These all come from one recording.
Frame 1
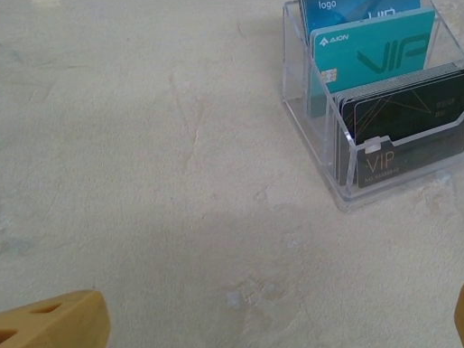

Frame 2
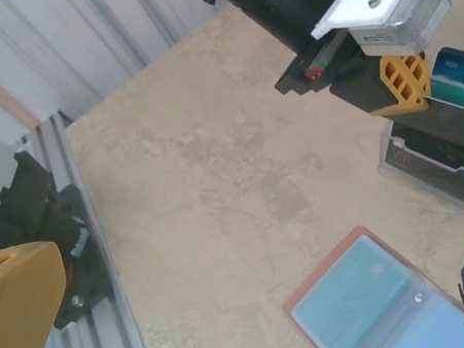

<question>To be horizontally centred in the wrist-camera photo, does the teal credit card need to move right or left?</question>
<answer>left</answer>
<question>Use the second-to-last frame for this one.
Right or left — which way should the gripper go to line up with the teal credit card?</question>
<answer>right</answer>
